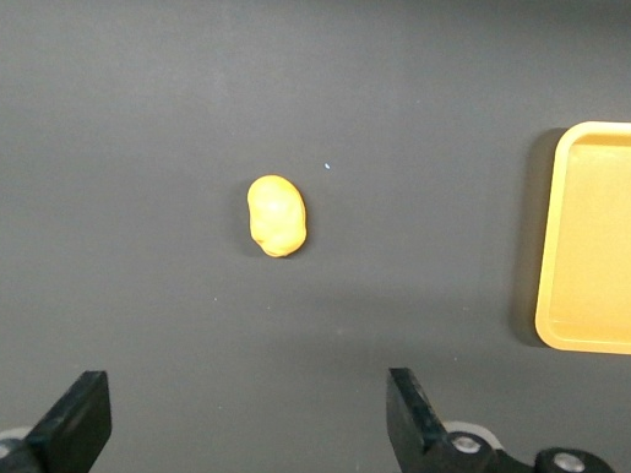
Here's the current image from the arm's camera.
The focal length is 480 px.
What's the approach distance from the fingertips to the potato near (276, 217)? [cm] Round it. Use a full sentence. Counting only the direction the gripper points, the potato near (276, 217) is ahead of the jaw tips by 38cm.
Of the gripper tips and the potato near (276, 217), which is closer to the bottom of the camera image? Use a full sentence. The gripper tips are closer to the bottom edge than the potato near (276, 217).
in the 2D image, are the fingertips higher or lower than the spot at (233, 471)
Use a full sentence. The fingertips are higher in the 2D image.
